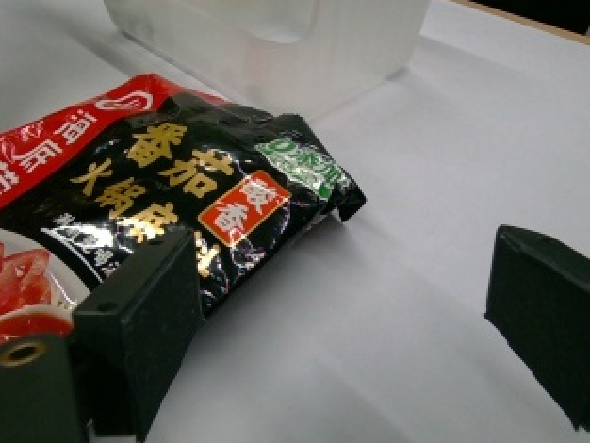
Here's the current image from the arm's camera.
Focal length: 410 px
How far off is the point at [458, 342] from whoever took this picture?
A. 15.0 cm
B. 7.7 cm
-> A
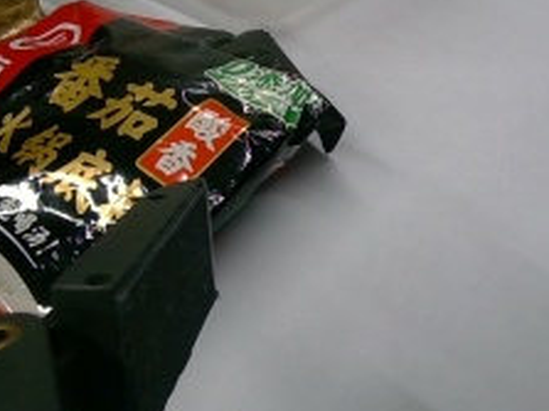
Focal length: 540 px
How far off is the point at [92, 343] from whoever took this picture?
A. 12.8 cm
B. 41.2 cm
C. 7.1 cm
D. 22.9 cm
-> C
